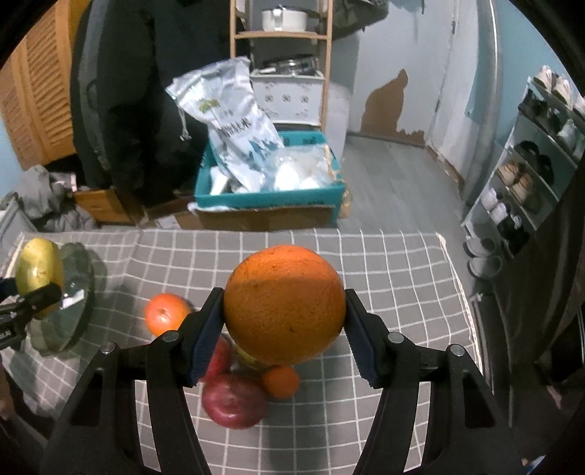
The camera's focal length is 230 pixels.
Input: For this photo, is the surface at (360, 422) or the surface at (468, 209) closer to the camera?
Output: the surface at (360, 422)
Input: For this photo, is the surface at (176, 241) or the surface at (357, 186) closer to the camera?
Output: the surface at (176, 241)
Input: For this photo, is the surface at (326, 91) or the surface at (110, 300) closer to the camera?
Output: the surface at (110, 300)
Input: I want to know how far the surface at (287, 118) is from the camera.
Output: 650 millimetres
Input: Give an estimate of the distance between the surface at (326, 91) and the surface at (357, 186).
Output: 611 millimetres
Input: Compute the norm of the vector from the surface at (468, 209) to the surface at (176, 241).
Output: 1472 millimetres
